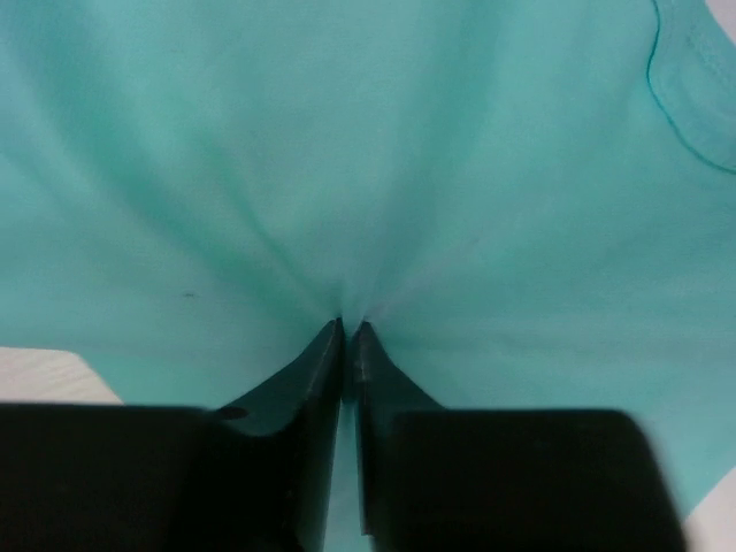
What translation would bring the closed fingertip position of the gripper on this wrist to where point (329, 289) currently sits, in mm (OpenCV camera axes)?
(-8, -14, 20)

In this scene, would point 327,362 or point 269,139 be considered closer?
point 327,362

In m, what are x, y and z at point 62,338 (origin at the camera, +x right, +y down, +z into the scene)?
(-0.123, 0.022, 0.179)

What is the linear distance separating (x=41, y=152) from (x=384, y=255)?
0.127m

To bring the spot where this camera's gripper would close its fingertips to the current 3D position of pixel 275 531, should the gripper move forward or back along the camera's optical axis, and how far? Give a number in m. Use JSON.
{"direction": "back", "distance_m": 0.088}

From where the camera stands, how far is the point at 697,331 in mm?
168

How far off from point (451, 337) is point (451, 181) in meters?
0.059

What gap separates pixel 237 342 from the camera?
17.5cm

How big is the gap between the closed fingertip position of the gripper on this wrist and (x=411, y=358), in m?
0.037

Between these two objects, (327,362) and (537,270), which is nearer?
(327,362)

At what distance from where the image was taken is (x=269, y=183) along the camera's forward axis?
16.2 centimetres

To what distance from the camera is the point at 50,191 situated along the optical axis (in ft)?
0.527

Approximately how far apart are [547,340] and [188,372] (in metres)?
0.142

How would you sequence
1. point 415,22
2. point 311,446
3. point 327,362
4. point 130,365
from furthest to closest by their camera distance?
point 130,365
point 415,22
point 327,362
point 311,446

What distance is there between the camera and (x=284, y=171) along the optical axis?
16.1 centimetres

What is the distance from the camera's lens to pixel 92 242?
6.54 inches

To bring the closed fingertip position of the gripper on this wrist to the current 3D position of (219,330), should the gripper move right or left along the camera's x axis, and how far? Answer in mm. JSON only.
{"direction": "left", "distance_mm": 52}

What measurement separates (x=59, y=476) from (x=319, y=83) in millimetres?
152

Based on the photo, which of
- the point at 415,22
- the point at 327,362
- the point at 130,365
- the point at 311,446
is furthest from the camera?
the point at 130,365

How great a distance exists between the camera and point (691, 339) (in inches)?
6.65

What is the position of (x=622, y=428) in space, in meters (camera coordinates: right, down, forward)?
(0.019, 0.011, 0.034)

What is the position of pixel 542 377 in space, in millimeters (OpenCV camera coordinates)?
(68, 37, 176)

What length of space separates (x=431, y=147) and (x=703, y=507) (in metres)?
0.178

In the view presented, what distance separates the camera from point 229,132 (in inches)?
6.26

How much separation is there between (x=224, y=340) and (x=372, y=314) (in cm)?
5.9

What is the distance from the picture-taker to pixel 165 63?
0.509 ft
